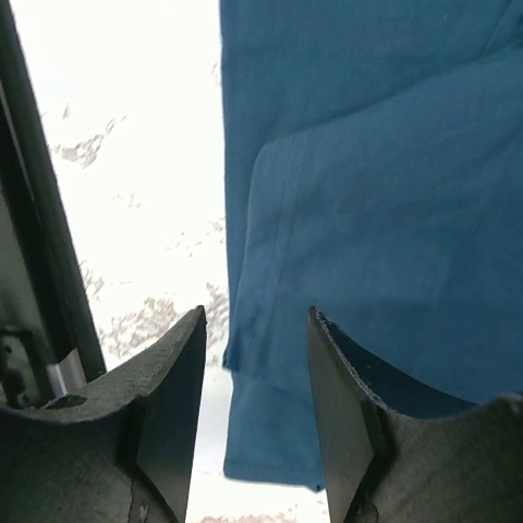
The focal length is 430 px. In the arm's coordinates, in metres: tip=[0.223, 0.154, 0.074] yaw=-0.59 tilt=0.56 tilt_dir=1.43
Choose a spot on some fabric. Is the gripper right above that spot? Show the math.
Fabric: pixel (418, 151)
Spot straight below the gripper: (289, 262)
Error right in the picture: about 0.051 m
Error up in the picture: about 0.053 m
Picture right, in the arm's axes = (cos(yaw), sin(yaw)) = (cos(-0.59), sin(-0.59)) = (0.831, -0.556)
Picture up, in the arm's axes = (-sin(yaw), cos(yaw)) = (0.556, 0.831)
Move = error right * picture right + error up * picture up = 0.051 * (0.831, -0.556) + 0.053 * (0.556, 0.831) = (0.072, 0.016) m
Target = tip + move = (0.223, 0.154) + (0.072, 0.016) = (0.295, 0.170) m
Length of the move = sqrt(0.072^2 + 0.016^2) = 0.074 m
Lined up (within 0.02 m)? 0.074 >= 0.02, so no
